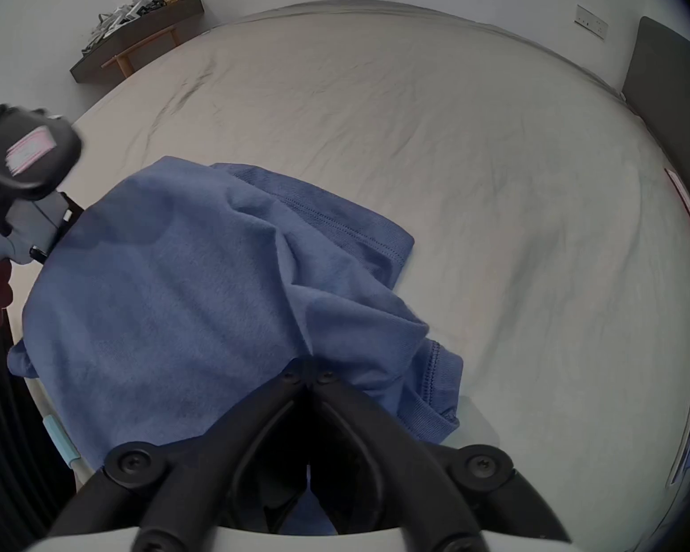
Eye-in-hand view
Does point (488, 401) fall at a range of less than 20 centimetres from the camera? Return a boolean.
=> true
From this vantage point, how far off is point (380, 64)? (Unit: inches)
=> Close to 10.9 inches.
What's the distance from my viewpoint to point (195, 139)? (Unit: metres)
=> It's 0.210 metres away.
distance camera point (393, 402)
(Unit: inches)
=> It's 4.3 inches away.
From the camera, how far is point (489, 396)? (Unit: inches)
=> Somewhere near 4.4 inches.
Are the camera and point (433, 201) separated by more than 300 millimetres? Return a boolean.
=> false
